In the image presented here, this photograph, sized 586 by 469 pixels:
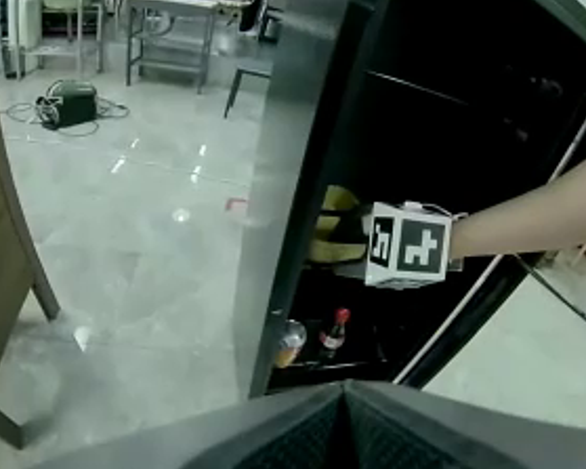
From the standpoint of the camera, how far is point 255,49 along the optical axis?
354.8cm

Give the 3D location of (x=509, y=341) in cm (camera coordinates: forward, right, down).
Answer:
(119.3, 97.1, 50.4)

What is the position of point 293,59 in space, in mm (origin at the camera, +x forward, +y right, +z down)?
(369, -5, -221)

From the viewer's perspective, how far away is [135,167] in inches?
65.69

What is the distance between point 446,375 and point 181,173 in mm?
1601

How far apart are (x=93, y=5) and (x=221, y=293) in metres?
3.074

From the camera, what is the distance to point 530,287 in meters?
1.516

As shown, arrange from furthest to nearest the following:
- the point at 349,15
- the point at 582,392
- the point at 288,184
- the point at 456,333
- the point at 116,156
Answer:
1. the point at 116,156
2. the point at 582,392
3. the point at 456,333
4. the point at 288,184
5. the point at 349,15

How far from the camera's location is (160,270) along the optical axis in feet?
3.894

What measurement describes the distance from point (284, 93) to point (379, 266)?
259 mm

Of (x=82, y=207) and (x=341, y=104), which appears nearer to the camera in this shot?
(x=341, y=104)

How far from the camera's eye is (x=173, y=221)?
55.30 inches

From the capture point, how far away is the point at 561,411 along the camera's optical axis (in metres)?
0.940

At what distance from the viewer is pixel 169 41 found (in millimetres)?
2566

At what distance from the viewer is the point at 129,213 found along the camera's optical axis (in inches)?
54.65

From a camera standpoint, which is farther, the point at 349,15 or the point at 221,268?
the point at 221,268

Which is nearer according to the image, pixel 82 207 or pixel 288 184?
pixel 288 184

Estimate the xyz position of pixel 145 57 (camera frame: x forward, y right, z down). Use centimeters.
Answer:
(268.5, -143.5, -164.8)

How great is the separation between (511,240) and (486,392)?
108.0 centimetres

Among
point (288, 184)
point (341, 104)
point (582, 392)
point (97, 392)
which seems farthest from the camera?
point (582, 392)

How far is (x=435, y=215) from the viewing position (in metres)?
0.300

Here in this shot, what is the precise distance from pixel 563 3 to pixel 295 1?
0.343 meters

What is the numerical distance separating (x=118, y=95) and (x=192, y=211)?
5.454ft
